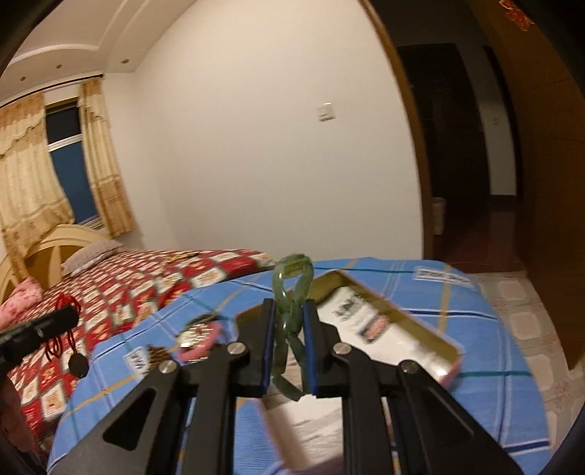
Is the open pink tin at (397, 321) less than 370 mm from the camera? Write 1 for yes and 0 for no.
1

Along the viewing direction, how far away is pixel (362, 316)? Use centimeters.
approximately 24.2 cm

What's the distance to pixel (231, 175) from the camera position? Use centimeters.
approximately 155.7 cm

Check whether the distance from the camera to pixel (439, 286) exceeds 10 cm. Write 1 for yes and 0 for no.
1

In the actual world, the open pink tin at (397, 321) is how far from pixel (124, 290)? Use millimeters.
approximately 657 mm

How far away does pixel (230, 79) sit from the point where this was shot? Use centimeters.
approximately 119.9 cm

